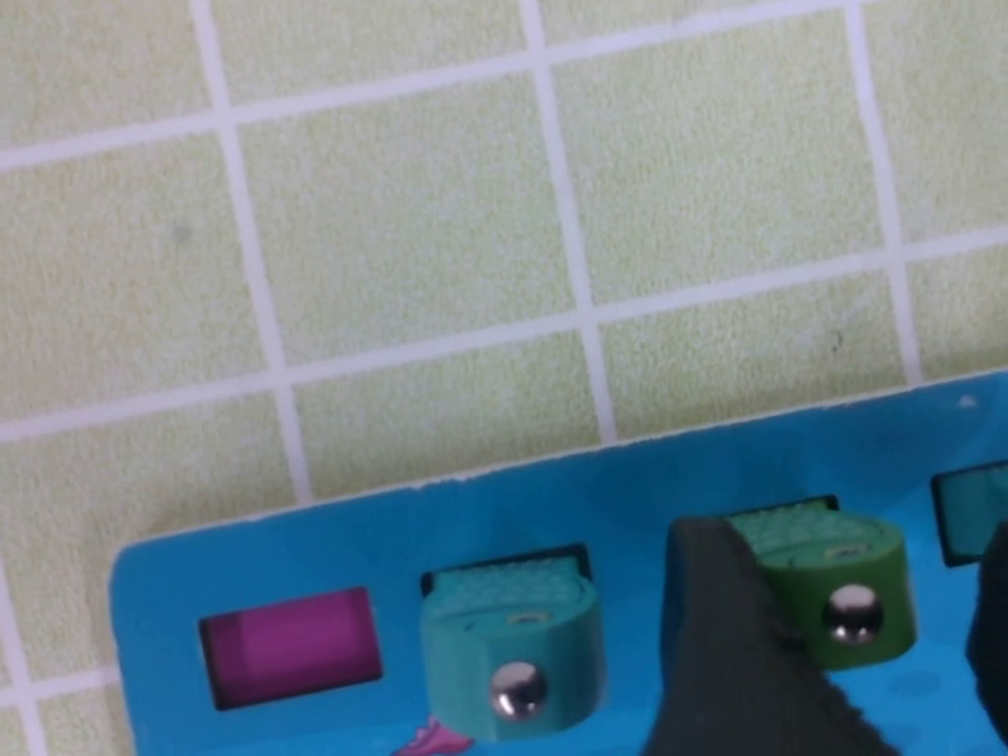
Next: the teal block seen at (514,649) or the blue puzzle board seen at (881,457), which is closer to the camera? teal block
